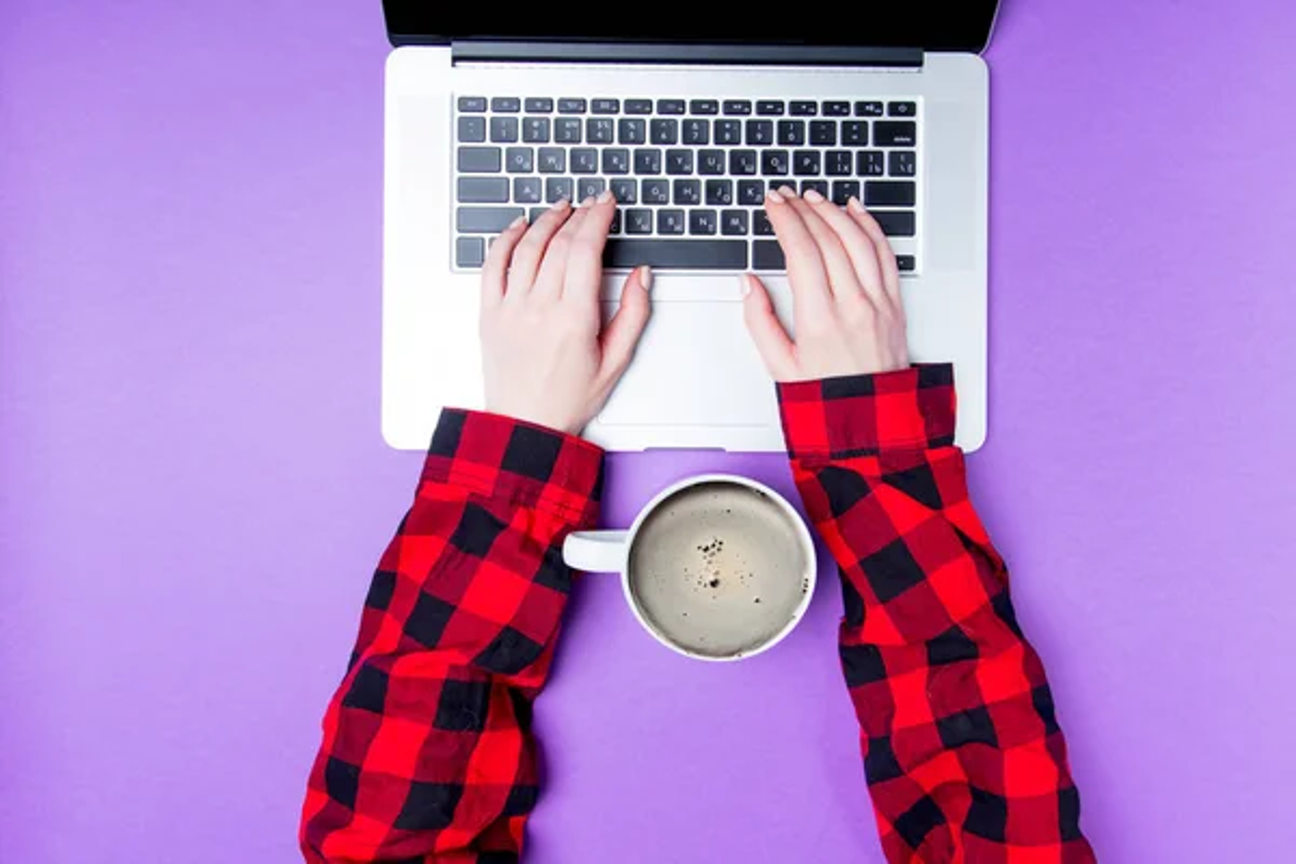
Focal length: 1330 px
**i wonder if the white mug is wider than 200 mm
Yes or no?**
no

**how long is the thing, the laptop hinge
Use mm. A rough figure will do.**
278 mm

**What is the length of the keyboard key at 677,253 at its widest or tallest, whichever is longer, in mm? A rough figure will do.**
85 mm

